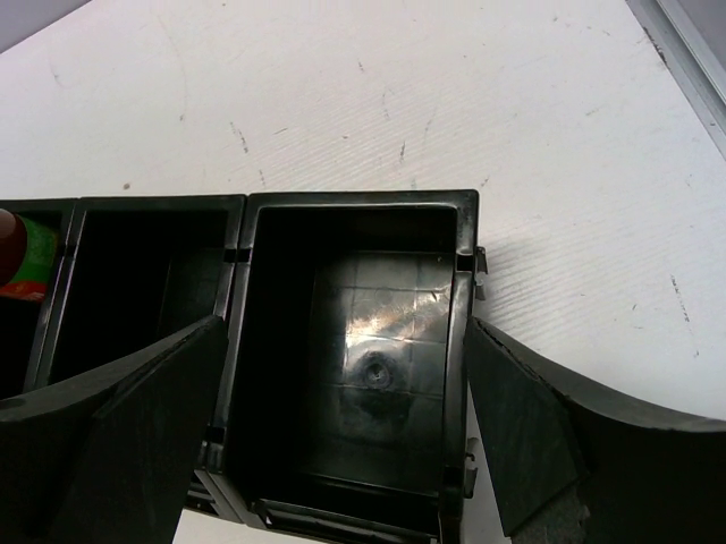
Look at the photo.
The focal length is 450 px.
Query: Which object has the greater depth, the surface at 192,42 or the long black plastic tray at pixel 351,201?
Result: surface at 192,42
Query: Guess how far the surface at 617,154 is from the lens. [millimeters] Number only.
Result: 263
Query: Estimate the camera's range to the surface at 52,270. [millimeters] Number only.
Result: 269
Query: Which is farther from the spot the photo was taken from, the surface at 7,137 or the surface at 557,371?
Result: surface at 7,137
Query: please estimate depth for the surface at 345,135
[millimeters] Number only.
Result: 319
